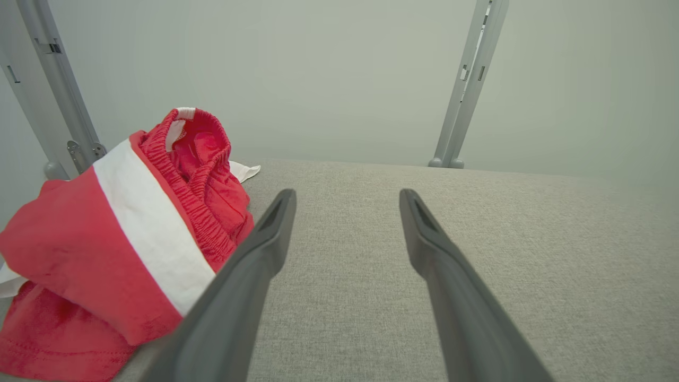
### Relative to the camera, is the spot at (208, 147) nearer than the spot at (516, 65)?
yep

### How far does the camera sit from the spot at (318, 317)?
201 mm

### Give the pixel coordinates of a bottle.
I don't see any bottle in this image.

